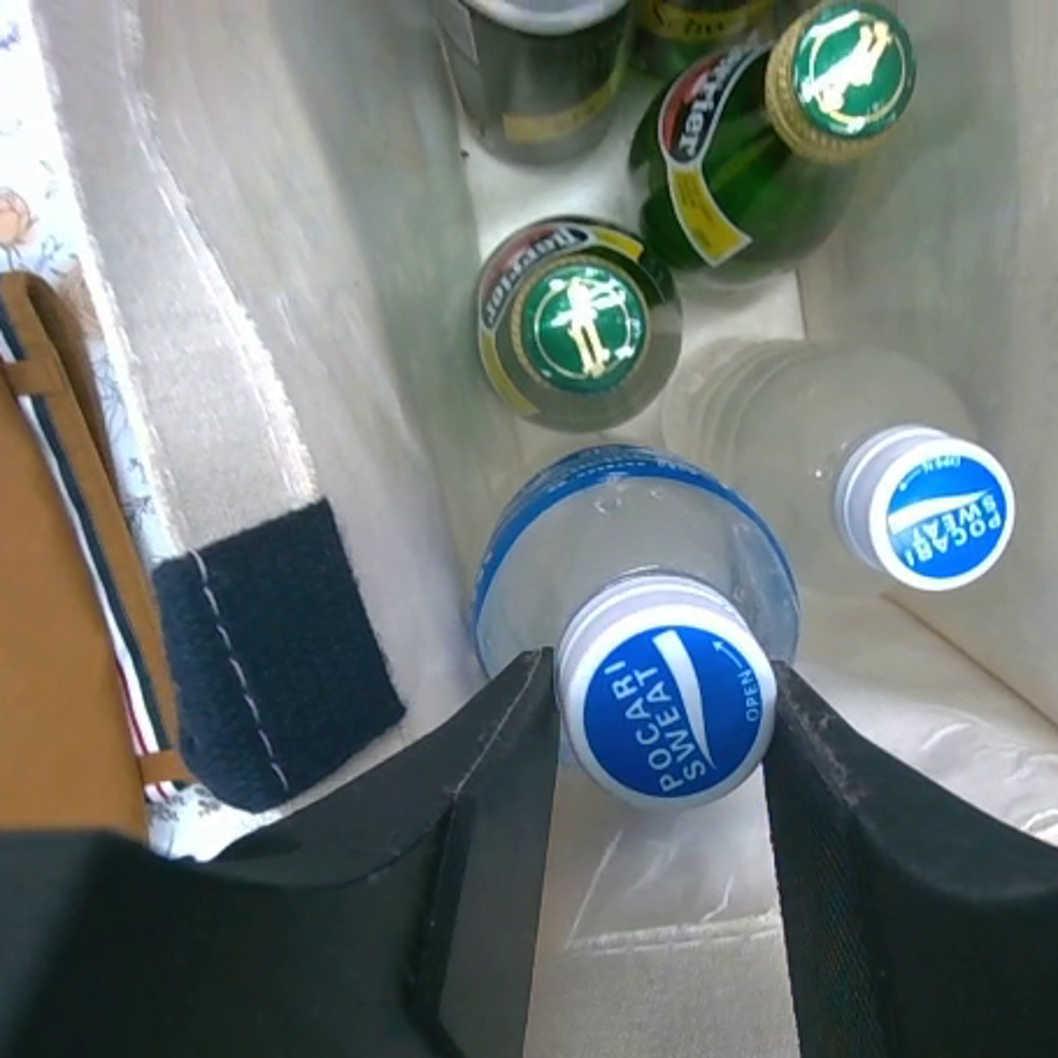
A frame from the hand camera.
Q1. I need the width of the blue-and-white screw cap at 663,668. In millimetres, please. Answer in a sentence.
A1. The estimated width of the blue-and-white screw cap at 663,668 is 30 mm.

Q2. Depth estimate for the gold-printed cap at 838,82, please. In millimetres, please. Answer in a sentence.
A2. Measured from the camera, the gold-printed cap at 838,82 is 173 mm away.

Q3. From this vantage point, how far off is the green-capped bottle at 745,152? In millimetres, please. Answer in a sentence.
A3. Looking through the camera, the green-capped bottle at 745,152 is about 219 mm away.

